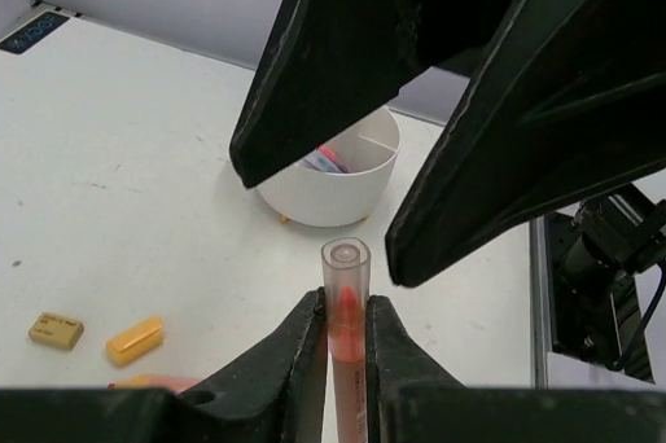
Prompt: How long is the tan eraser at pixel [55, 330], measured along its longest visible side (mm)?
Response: 37

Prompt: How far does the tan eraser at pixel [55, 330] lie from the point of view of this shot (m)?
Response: 0.403

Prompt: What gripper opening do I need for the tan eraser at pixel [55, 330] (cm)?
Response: 2.5

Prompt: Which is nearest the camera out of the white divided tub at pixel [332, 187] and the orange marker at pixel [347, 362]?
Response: orange marker

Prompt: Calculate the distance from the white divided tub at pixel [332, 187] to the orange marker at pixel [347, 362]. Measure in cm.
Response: 34.0

